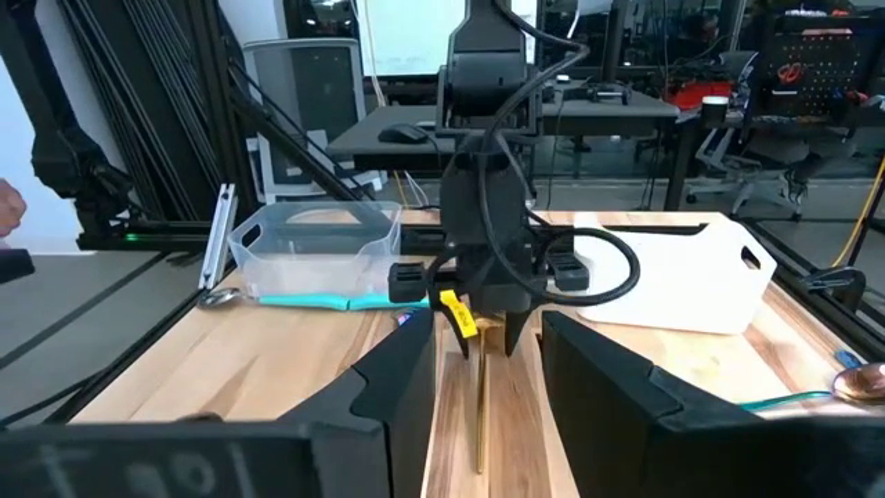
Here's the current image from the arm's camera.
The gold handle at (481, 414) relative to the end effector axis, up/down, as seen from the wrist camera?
20.7 cm down

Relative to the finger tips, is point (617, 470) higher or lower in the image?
Lower

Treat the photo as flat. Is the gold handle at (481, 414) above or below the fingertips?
Below

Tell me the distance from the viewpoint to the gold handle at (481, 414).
About 37.6 cm

